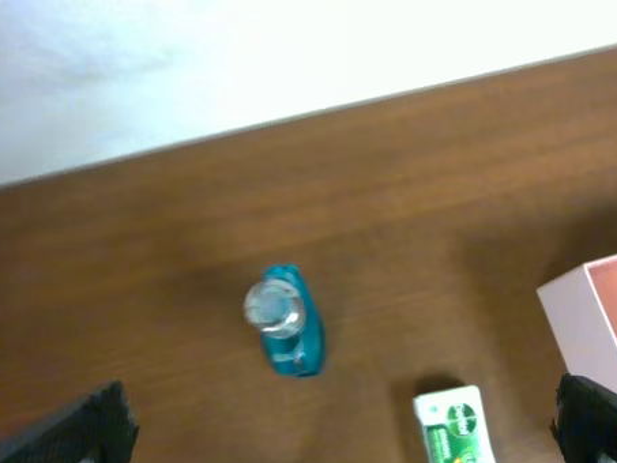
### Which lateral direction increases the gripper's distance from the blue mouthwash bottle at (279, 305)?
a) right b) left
a

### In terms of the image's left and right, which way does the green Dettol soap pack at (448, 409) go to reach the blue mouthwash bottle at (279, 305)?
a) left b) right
a

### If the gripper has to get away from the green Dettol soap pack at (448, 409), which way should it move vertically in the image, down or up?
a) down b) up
b

